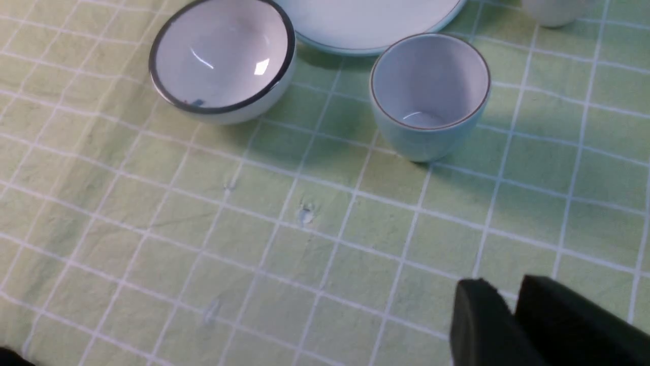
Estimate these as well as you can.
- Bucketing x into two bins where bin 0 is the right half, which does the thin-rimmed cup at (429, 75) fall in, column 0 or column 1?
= column 0
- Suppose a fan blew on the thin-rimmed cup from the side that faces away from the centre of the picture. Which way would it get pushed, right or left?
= left
